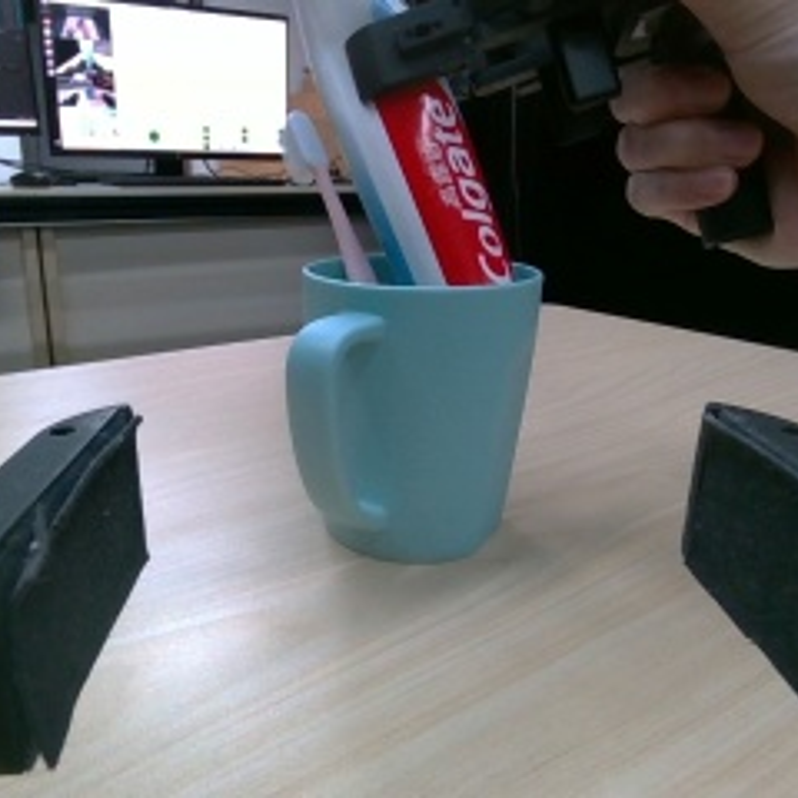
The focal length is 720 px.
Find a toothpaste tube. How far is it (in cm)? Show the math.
Pixel: (443, 184)
Edges: (348, 158), (461, 120)
Size in pixels = √((461 − 348)² + (158 − 120)²) = 119 px
True size ≈ 4.1 cm
Depth = focal length × true size / size in pixels = 720 × 4.1 / 119 = 24.8 cm
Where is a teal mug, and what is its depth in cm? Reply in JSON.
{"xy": [410, 407], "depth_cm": 23.4}
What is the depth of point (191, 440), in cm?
37.3
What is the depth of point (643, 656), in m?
0.210
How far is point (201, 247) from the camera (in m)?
1.591
